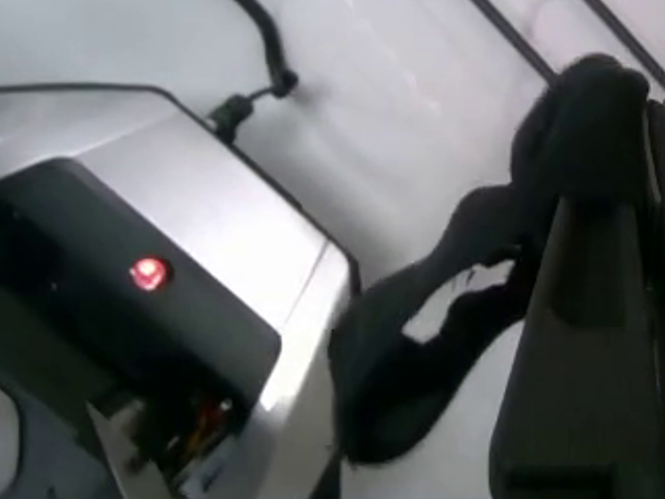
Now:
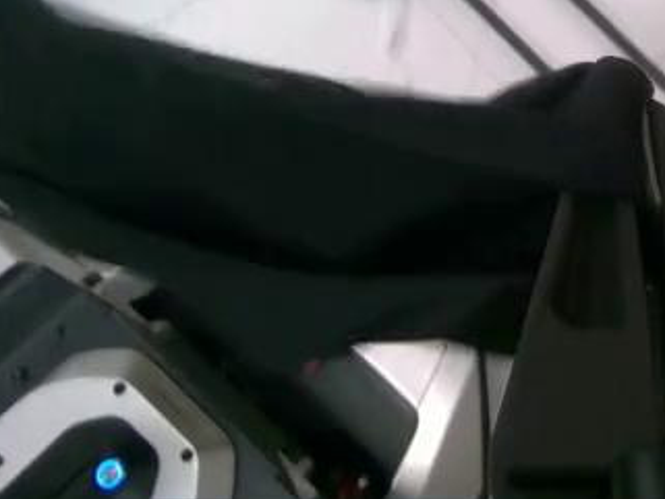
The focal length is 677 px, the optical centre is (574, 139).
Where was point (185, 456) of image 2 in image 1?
out of view
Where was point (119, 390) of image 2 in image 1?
out of view
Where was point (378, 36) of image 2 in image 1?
out of view
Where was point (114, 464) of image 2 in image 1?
out of view
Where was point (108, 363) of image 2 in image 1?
out of view
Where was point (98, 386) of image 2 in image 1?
out of view
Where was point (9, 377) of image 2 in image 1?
out of view
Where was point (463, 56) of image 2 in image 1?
out of view
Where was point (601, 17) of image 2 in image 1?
out of view
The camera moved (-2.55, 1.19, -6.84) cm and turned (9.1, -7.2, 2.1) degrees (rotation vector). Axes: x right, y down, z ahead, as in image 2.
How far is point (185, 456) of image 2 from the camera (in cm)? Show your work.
Same point in image 1: out of view, so can't triangulate
Depth by eye: about 41.4 cm
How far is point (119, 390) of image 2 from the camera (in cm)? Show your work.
Same point in image 1: out of view, so can't triangulate
Depth by eye: about 41.5 cm
